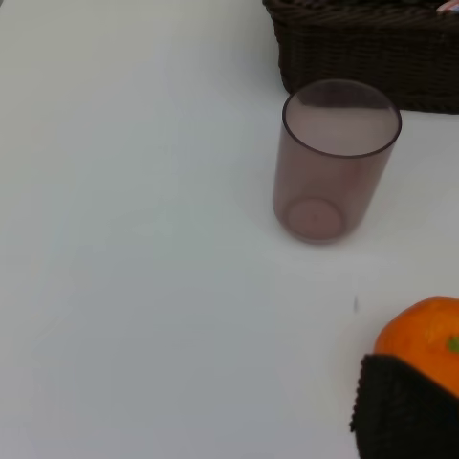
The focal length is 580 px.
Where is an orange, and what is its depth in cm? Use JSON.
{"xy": [422, 340], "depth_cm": 31.8}
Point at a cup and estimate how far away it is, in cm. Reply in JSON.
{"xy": [337, 159], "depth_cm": 33.8}
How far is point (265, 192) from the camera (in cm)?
44.4
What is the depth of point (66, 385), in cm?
36.3
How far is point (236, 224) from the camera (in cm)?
42.8
